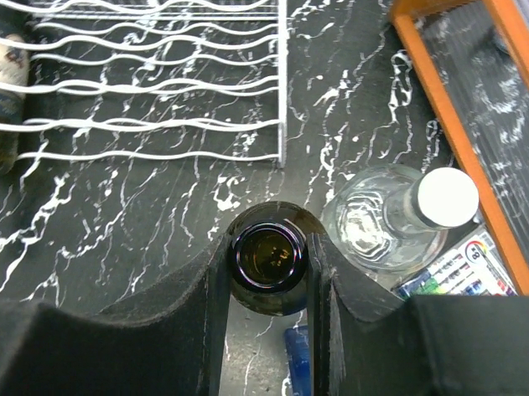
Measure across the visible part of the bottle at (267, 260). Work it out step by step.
True size ≈ 4.5 cm
Opposite edges: (255, 312), (283, 201)
Apparent size = √((283 - 255)² + (312 - 201)²) = 114 px
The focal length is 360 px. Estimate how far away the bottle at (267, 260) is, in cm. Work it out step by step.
Depth = focal length × true size / apparent size = 360 × 4.5 / 114 = 14.2 cm
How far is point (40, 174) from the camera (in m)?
0.42
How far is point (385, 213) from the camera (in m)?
0.26
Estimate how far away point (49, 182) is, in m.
0.42
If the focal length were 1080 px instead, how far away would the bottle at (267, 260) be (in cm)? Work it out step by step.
Depth = focal length × true size / apparent size = 1080 × 4.5 / 114 = 42.6 cm
